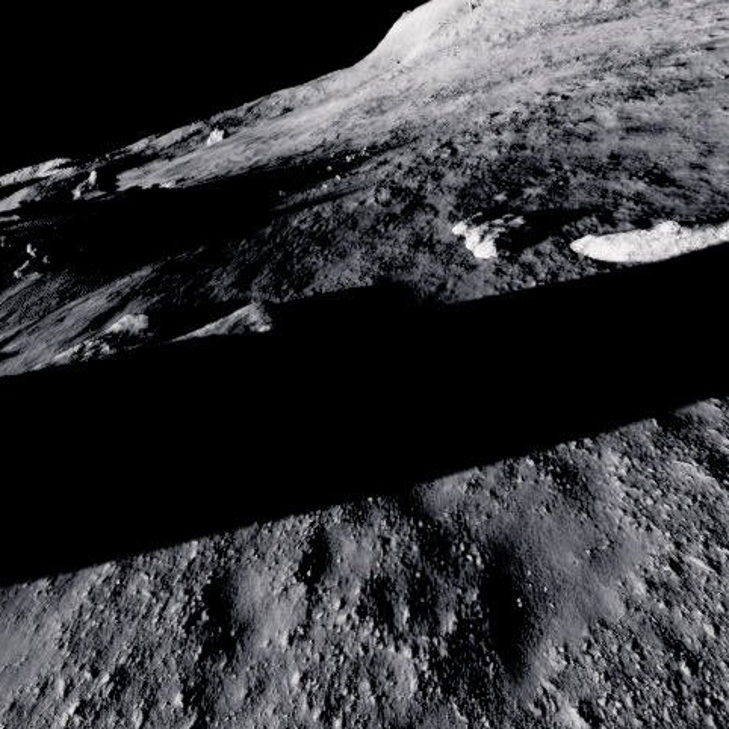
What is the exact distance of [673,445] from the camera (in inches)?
191

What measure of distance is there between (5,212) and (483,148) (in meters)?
25.2

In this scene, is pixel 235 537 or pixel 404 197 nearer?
pixel 235 537

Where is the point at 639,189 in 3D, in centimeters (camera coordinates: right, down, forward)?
(646, -411, 1070)

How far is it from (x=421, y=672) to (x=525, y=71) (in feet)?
129

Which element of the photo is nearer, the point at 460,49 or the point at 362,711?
the point at 362,711

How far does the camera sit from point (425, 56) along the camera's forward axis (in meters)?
69.9

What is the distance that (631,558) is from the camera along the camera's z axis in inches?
161

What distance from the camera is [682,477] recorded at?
453 cm

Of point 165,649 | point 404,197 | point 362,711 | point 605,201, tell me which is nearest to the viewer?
point 362,711

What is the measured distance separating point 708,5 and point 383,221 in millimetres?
30792

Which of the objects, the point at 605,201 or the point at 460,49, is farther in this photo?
the point at 460,49

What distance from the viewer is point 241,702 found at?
4232 mm

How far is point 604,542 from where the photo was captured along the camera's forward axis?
14.0ft

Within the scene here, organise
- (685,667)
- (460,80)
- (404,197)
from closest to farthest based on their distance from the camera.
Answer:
(685,667), (404,197), (460,80)

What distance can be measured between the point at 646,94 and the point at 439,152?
8380 mm

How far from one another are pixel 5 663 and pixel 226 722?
274cm

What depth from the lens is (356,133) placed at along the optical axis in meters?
39.4

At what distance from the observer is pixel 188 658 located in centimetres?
470

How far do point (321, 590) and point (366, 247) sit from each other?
973 cm

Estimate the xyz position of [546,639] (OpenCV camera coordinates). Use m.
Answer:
(1.47, 2.18, 3.83)

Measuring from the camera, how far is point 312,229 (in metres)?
15.9

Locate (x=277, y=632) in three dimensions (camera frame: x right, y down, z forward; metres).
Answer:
(-0.77, 2.45, 4.63)
